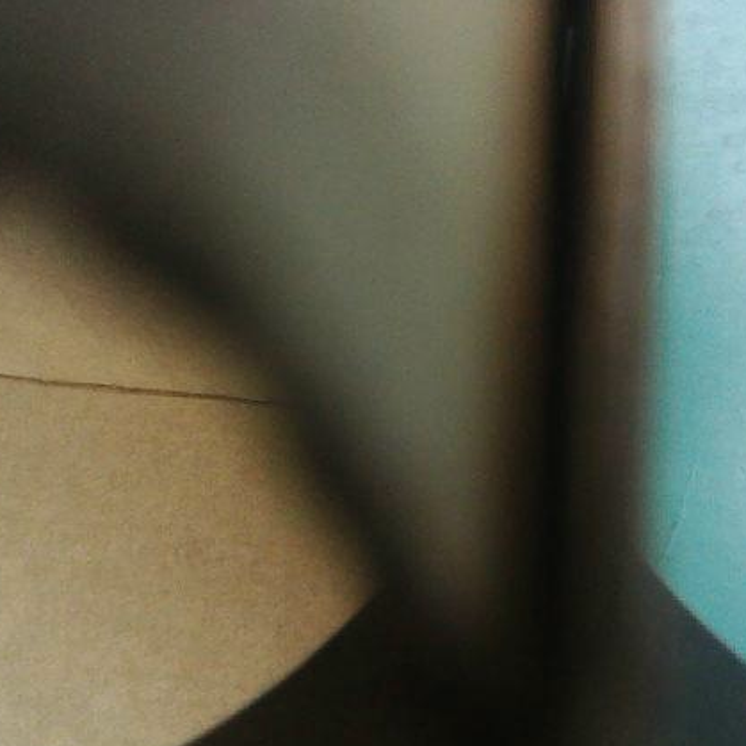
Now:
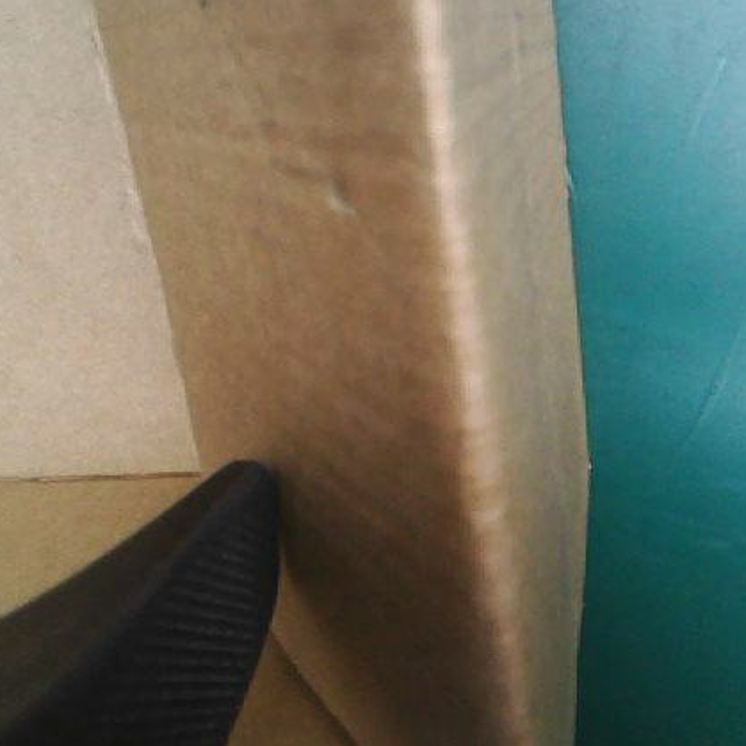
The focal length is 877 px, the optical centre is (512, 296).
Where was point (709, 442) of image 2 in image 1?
[676, 567]
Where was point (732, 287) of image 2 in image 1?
[683, 442]
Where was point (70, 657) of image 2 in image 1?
on the gripper
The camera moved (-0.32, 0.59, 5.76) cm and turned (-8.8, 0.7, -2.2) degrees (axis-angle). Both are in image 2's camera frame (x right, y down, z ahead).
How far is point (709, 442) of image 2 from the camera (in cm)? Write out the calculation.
In image 1: (676, 567)
Lens distortion: small
Without the rotation = (676, 567) rotated by (8.8, -0.7, 2.2) degrees = (652, 430)
Disparity in x = 652 − 709 = -57 px
Pixels from centre = 652 − 512 = 140 px
Depth = (focal length × move right − pixels from centre × move ahead) ÷ disparity = (877 × (-0.32) − 140 × 5.76) ÷ (-57) = (-280.64 − 806.4) ÷ (-57) = -1087.04 ÷ (-57) = 19.1 cm
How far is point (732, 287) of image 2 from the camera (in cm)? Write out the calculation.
In image 1: (683, 442)
Lens distortion: small
Without the rotation = (683, 442) rotated by (8.8, -0.7, 2.2) degrees = (667, 312)
Disparity in x = 667 − 732 = -65 px
Pixels from centre = 667 − 512 = 155 px
Depth = (focal length × move right − pixels from centre × move ahead) ÷ disparity = (877 × (-0.32) − 155 × 5.76) ÷ (-65) = (-280.64 − 892.8) ÷ (-65) = -1173.44 ÷ (-65) = 18.1 cm
